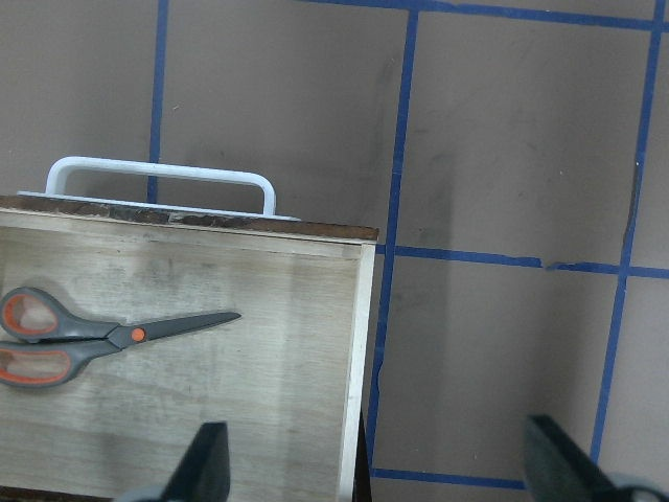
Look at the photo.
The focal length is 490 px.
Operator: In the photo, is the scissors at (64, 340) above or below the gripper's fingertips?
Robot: In the photo, the scissors at (64, 340) is above the gripper's fingertips.
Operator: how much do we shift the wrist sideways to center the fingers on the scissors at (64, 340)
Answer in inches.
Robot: 9 in left, more or less.
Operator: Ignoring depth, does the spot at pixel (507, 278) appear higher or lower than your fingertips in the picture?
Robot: The spot at pixel (507, 278) is higher in the picture.
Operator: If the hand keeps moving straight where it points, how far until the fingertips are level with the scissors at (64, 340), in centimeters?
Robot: 21 cm from the fingertips.
